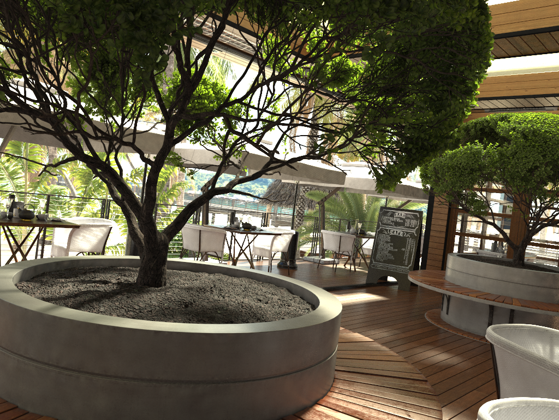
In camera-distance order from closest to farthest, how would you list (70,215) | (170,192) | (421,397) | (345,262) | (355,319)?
(421,397)
(355,319)
(345,262)
(70,215)
(170,192)

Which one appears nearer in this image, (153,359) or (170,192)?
(153,359)

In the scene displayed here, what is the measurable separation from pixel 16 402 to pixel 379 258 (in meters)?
7.49

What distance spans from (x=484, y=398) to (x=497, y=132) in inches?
127

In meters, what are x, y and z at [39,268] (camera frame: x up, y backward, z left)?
(-0.34, -2.42, 1.20)

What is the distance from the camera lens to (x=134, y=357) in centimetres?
155

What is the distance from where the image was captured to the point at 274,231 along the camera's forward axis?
876cm

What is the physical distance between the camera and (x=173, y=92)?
3466 mm

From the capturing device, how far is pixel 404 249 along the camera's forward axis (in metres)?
8.49

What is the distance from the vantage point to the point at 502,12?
4.33 metres

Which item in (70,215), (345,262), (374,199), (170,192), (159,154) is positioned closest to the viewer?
(159,154)

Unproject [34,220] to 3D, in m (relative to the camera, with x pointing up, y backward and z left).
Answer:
(-0.22, -5.37, 2.72)

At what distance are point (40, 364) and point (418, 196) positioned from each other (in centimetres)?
910

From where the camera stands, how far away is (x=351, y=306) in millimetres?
6444

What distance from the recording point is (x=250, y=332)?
1.66 metres

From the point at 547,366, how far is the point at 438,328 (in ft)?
12.5

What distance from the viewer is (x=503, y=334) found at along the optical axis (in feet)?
8.43

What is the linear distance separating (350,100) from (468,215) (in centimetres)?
818

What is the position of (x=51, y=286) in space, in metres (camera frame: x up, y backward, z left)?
(-0.38, -2.15, 1.01)

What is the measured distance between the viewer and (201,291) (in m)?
2.25

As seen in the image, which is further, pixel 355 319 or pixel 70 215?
pixel 70 215

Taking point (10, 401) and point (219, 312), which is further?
point (219, 312)

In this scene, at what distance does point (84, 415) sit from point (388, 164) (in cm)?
134
